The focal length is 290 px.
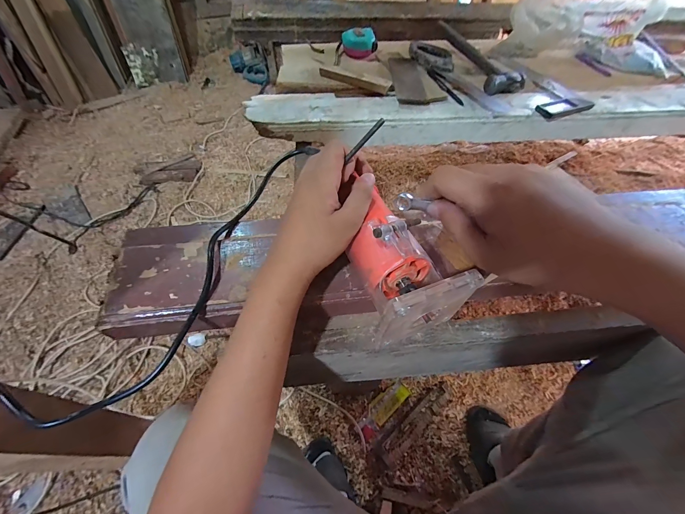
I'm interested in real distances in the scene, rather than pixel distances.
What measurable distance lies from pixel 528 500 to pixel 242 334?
16.55 inches

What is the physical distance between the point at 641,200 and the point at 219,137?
144.0 cm

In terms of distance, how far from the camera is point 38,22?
1.218 m

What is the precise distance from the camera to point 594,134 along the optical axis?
24.47 inches

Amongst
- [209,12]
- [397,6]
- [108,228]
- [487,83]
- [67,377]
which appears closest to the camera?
[487,83]

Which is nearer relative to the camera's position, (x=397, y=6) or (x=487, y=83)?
(x=487, y=83)

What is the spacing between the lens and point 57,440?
12.65 inches

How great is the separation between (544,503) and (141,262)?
1.848ft

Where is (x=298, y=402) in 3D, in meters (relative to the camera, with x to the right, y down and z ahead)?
(-0.116, 0.379, 0.760)

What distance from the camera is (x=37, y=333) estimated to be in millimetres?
825

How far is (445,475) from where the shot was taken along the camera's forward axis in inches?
28.37

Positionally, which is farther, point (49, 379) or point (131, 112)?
point (131, 112)

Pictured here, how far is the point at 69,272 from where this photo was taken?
3.062ft

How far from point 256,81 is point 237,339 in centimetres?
168.2

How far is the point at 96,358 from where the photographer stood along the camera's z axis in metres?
0.791

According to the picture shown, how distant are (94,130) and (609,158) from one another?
220.7cm

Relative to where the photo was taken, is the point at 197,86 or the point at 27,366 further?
the point at 197,86

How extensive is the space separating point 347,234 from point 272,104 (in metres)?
0.403

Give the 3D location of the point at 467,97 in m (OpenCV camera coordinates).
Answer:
(0.252, -0.322, 0.590)

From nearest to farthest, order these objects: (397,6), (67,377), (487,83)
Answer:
(487,83), (67,377), (397,6)

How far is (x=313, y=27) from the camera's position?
820mm

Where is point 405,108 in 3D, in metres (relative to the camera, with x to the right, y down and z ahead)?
(0.122, -0.289, 0.569)

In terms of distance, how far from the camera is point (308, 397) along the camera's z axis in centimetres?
76.3
